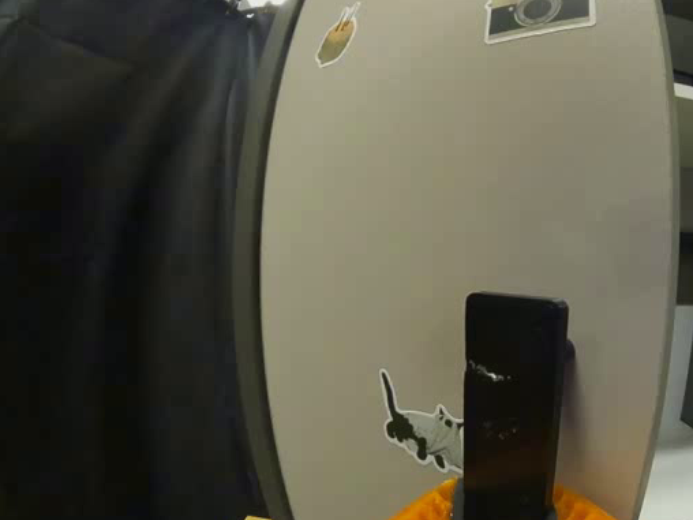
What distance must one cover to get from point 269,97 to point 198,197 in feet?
1.750

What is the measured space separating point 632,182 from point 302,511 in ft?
1.061

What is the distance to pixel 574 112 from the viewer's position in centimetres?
14.4

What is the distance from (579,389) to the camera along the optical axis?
5.45 inches

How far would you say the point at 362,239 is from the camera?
22.4 cm

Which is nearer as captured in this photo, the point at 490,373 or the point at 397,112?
the point at 490,373

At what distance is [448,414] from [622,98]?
6.65 inches

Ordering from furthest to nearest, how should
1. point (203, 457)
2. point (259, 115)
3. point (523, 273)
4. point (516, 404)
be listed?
point (203, 457) → point (259, 115) → point (523, 273) → point (516, 404)

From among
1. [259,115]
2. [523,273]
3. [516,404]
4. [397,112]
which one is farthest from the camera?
[259,115]

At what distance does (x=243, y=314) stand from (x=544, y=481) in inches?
8.98

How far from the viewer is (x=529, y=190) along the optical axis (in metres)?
0.159

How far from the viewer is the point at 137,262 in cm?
67.3

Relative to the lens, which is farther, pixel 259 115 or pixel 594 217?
pixel 259 115

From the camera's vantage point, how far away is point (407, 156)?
207 mm

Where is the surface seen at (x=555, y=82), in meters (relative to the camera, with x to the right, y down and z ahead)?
(0.078, -0.085, 0.150)

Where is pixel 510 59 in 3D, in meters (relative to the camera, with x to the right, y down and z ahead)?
(0.064, -0.103, 0.165)

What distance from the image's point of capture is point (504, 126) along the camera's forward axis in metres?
0.168

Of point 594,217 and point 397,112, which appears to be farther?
point 397,112

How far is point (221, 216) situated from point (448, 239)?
26.56 inches

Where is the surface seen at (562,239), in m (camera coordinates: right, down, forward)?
(0.080, -0.010, 0.148)

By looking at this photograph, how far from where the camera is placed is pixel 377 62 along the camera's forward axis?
0.739 ft

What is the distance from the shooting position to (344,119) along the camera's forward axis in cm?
23.8

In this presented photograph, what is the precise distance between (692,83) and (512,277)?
566 millimetres
